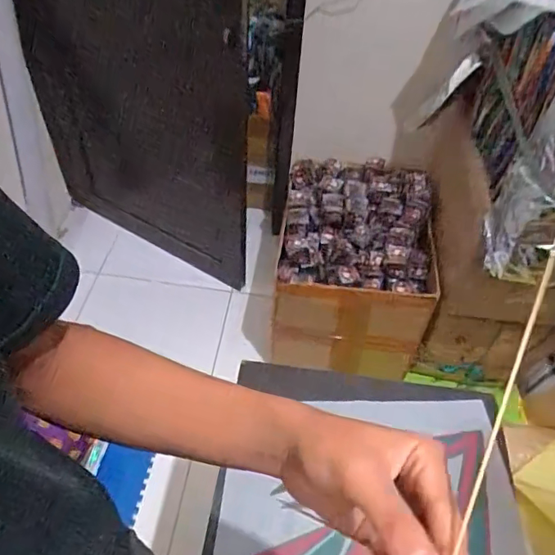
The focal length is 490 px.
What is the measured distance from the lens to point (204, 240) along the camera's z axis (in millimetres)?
1895

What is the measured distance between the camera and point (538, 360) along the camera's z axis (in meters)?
1.469

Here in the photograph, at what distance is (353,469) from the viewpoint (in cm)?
28.5

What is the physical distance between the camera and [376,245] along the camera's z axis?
4.759 feet

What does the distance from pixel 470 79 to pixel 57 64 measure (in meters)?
1.316

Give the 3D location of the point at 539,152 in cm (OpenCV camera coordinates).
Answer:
(48.2, -23.0, 90.9)

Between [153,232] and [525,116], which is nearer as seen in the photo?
[525,116]

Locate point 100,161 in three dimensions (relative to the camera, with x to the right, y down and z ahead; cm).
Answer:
(-68.1, -44.5, 189.5)

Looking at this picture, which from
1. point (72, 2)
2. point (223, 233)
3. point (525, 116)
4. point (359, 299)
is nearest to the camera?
point (525, 116)

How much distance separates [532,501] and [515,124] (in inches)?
38.63

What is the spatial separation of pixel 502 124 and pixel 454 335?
0.604 metres

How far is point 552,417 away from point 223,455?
4.814 feet

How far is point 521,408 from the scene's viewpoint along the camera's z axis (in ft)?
4.967

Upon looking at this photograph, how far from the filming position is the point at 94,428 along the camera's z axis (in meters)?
0.382

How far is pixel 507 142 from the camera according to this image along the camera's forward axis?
104.8 cm

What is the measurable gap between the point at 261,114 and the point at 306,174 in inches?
12.81

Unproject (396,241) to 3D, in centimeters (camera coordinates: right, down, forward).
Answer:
(34.6, -10.4, 143.2)

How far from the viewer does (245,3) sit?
3.642ft

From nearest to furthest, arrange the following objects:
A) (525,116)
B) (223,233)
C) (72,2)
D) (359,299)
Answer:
(525,116) → (359,299) → (72,2) → (223,233)

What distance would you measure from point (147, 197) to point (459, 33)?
1.222 m

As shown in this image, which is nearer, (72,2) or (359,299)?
(359,299)

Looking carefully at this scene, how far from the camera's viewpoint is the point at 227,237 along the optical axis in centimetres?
186.2
